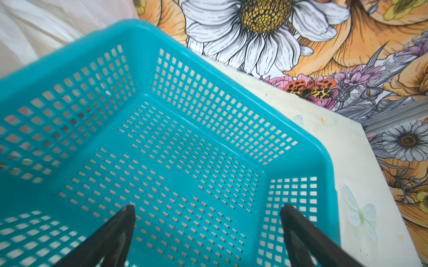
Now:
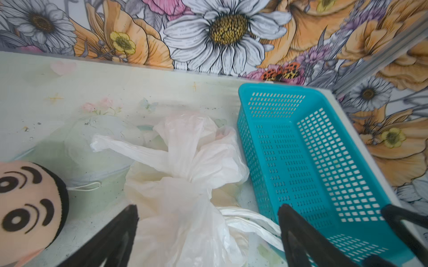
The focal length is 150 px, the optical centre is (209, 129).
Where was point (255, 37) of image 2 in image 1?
[294, 33]
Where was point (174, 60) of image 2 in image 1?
[189, 36]
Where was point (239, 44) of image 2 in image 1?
[272, 36]
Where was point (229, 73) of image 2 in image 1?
[250, 72]
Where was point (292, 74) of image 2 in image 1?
[323, 93]
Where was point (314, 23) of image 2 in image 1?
[373, 33]
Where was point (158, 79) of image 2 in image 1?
hidden
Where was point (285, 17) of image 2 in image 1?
[340, 15]
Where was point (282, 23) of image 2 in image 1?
[333, 22]
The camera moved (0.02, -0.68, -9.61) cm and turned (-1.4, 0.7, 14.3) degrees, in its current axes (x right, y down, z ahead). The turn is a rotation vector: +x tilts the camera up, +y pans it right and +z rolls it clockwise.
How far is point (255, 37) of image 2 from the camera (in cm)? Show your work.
In image 1: (294, 33)
Lens distortion: small, but non-square pixels can throw off triangulation
Depth ≈ 44.0 cm
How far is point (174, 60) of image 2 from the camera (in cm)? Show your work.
In image 1: (189, 36)
Lens distortion: small, but non-square pixels can throw off triangulation
Depth ≈ 46.8 cm
